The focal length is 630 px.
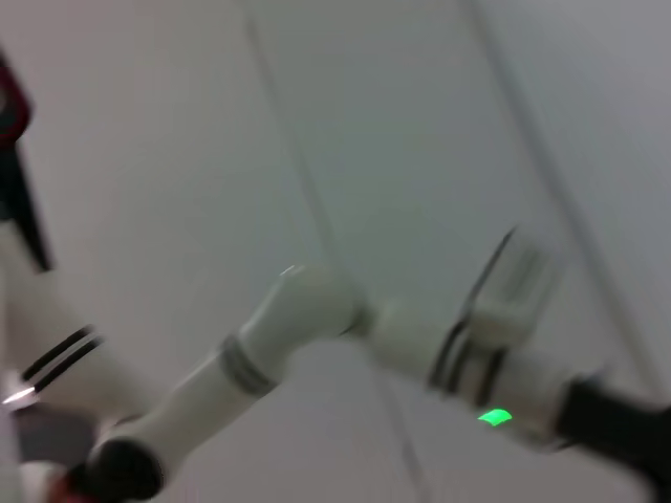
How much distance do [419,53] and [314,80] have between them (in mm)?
184

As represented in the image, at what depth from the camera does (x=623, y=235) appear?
0.940 m

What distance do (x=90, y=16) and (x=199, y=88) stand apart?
0.220 meters

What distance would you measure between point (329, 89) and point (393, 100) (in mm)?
107

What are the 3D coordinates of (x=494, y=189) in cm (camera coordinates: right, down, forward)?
(24.5, -10.3, 102.5)

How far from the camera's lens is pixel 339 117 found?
1.044 metres

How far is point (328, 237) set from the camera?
3.284ft

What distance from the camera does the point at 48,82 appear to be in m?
1.036

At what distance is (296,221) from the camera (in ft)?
3.294

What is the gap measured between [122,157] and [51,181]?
0.369ft

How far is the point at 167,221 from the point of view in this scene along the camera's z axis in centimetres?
99.3

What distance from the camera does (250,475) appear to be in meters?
0.913

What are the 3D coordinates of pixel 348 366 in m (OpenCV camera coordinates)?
(0.009, 0.171, 0.957)

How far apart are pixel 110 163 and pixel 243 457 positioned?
19.63 inches

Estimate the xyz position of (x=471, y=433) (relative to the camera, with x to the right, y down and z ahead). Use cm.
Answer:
(19.0, 26.7, 94.3)

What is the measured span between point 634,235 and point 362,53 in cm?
51.5

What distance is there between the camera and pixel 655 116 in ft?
2.714

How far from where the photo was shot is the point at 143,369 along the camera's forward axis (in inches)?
36.96
